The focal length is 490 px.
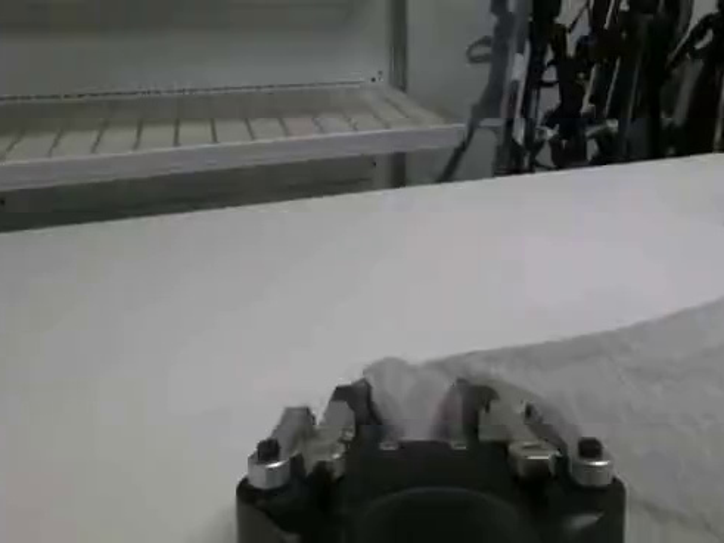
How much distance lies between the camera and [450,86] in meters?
1.149

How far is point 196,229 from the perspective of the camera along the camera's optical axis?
382mm

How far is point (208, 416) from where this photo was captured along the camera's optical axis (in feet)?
0.732

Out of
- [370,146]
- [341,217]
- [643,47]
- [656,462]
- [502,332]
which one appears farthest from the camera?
[643,47]

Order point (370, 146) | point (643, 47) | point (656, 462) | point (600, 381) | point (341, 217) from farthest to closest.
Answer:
point (643, 47), point (370, 146), point (341, 217), point (600, 381), point (656, 462)

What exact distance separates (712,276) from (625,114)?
92.7 centimetres

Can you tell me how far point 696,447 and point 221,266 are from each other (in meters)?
0.286

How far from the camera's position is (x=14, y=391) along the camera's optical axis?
0.780 ft

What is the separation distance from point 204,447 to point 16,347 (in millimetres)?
133

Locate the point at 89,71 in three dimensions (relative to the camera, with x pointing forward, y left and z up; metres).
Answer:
(0.978, 0.533, 0.391)

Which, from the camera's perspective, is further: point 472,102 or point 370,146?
point 472,102

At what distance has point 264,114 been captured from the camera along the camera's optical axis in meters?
0.914

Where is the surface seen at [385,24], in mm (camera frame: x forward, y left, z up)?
(1083, -54, 549)

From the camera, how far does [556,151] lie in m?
1.005

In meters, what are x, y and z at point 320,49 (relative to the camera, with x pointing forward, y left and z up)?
(1.080, 0.090, 0.489)

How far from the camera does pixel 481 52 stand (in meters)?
1.134

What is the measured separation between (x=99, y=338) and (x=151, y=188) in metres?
0.900

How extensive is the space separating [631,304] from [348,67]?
0.973 metres

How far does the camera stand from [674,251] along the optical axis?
13.89 inches

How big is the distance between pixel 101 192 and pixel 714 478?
3.754 ft

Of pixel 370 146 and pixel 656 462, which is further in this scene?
pixel 370 146

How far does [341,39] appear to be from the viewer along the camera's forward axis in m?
1.081

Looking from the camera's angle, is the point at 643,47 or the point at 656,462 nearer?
the point at 656,462
